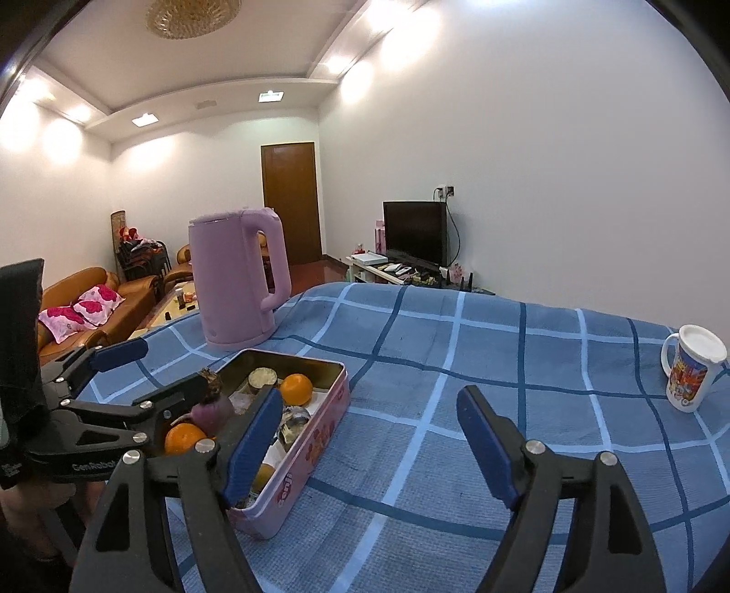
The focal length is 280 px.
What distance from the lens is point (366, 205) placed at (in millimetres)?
2955

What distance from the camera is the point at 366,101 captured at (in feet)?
7.848

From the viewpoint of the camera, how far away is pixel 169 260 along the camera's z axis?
3.478 metres

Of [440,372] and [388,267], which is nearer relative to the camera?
[440,372]

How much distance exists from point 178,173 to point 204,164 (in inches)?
17.83

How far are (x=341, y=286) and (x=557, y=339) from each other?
1.299ft

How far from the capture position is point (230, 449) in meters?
0.077

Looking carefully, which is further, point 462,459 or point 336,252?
point 336,252

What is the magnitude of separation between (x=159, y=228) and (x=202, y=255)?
4.319 metres

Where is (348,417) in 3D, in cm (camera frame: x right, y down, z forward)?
(-2.2, 11.2, 29.2)

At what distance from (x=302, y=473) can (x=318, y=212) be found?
15.131 feet

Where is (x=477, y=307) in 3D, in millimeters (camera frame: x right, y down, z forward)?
(173, -11, 427)

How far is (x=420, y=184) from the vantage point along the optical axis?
6.677 ft

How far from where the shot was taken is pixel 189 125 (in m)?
2.954

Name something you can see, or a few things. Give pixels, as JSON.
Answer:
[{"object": "printed mug", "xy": [691, 367]}]

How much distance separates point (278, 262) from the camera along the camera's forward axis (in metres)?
0.418

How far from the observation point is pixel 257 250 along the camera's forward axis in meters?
0.432

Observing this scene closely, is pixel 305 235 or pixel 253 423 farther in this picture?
pixel 305 235
